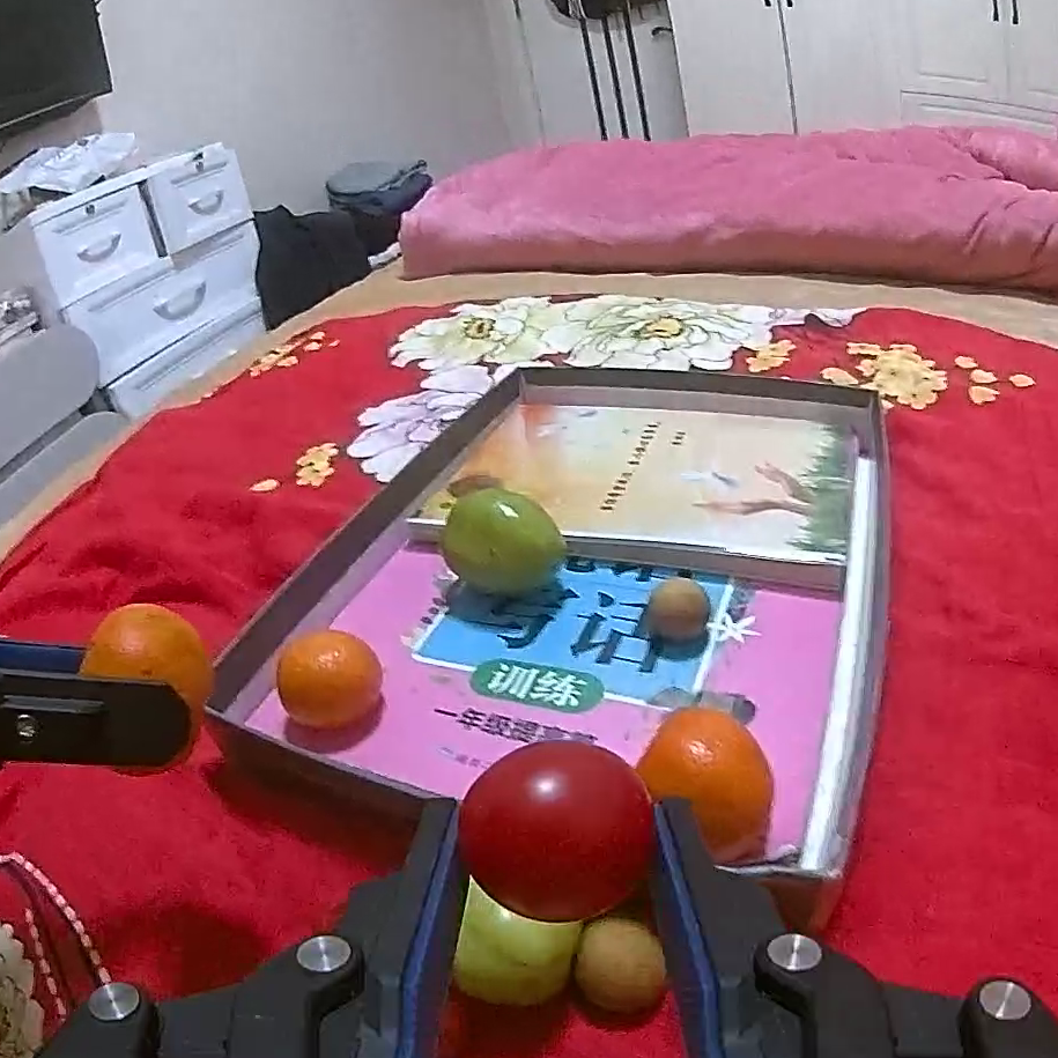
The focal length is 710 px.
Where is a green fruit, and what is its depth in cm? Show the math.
Position in the image: (502, 542)
Endpoints: (445, 521), (560, 564)
Span in the image = √((560 - 445)² + (564 - 521)²) = 123 px
Real span ≈ 5.1 cm
Distance = focal length · real span / span in the image = 710 · 5.1 / 123 = 29.4 cm
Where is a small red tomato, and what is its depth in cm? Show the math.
Position in the image: (560, 819)
Endpoints: (459, 831), (653, 831)
Span in the image = 653 - 459 = 194 px
Real span ≈ 3.0 cm
Distance = focal length · real span / span in the image = 710 · 3.0 / 194 = 11.0 cm
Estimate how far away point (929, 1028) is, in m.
0.065
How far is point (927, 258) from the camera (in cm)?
57.4
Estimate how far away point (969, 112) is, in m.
1.632
